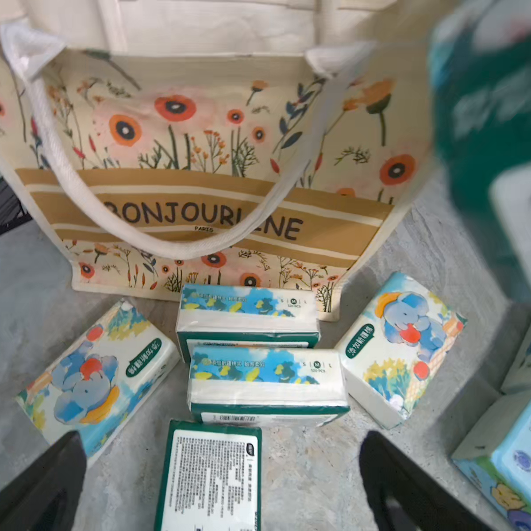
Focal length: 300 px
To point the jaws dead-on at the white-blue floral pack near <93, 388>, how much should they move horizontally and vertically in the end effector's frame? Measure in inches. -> left: 5.1 in and down: 5.7 in
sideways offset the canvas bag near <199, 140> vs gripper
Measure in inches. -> left: 0.7 in
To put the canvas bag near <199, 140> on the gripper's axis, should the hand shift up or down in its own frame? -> up
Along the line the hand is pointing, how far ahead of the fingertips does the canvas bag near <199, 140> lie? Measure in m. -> 0.204 m
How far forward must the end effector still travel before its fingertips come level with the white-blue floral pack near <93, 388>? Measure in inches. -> 6.0 in
